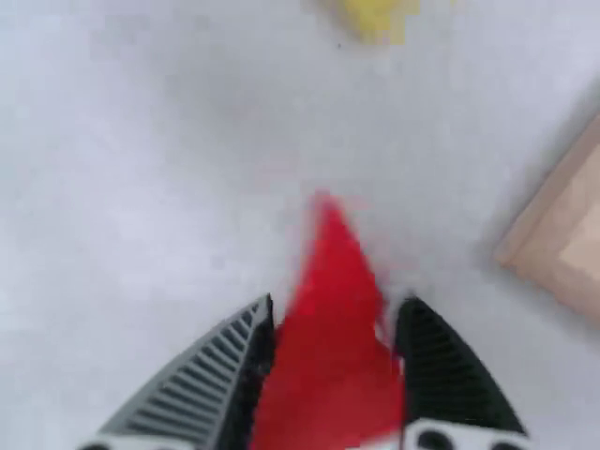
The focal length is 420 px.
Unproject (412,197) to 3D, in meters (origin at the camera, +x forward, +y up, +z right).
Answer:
(0.113, 0.007, 0.030)

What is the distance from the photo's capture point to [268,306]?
0.118 m

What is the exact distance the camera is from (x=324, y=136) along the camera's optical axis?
0.359 feet

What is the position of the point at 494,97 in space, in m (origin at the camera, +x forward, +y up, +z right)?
(0.104, 0.031, 0.048)

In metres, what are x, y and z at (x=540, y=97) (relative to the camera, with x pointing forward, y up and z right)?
(0.103, 0.031, 0.058)

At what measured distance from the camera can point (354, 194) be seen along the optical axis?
0.114m

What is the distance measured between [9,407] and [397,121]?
0.160 meters

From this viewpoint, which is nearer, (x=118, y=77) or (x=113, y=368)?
(x=118, y=77)

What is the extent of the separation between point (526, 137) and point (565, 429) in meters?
0.096

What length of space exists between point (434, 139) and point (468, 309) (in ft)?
0.166

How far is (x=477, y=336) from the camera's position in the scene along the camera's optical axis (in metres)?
0.125

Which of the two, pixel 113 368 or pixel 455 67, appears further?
pixel 113 368

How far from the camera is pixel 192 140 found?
11.2 cm

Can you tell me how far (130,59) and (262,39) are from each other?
0.034 metres

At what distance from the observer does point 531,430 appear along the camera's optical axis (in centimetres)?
13.5

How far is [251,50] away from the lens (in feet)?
0.341

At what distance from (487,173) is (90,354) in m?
0.131

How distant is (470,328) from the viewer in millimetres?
125

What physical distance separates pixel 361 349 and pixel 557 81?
0.087 m

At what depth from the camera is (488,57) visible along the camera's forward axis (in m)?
0.101

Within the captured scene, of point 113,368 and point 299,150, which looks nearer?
point 299,150
